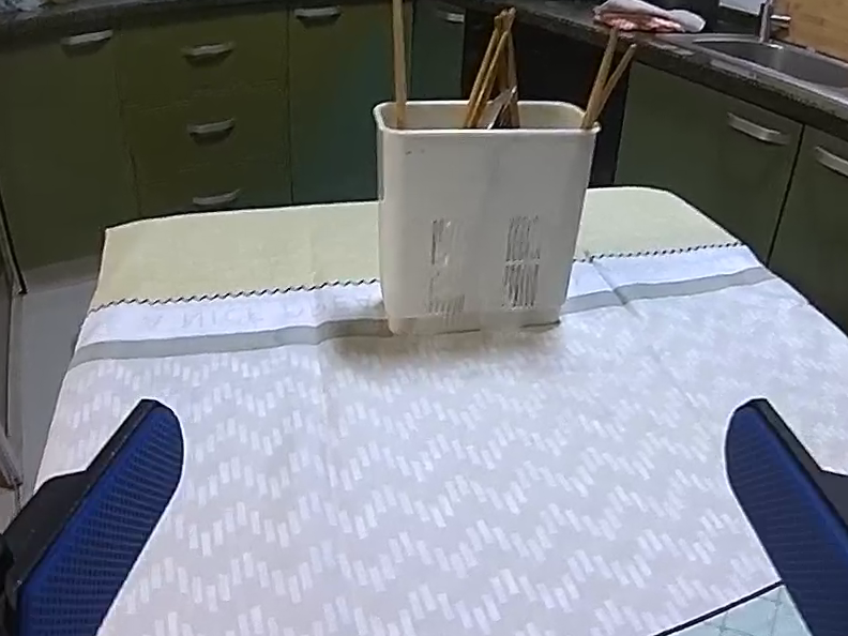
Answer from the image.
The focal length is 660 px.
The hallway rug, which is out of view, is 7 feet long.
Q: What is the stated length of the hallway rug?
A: 7 feet
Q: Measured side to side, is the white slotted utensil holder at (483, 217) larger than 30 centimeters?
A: No
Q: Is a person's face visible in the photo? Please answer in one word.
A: No
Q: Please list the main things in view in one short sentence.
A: In view are a utensil holder, chopsticks, a cloth-covered table, green cabinets, a sink and two blue gripper fingers.
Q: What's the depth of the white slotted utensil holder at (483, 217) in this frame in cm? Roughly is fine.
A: 44 centimeters or so.
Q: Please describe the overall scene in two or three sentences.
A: The photo shows a kitchen with green cabinets, dark countertops and a sink at the upper right. In the middle, a table covered with a pale patterned cloth holds a white container with chopsticks and other utensils in it. Two blue gripper fingers extend into view from the left and right edges.
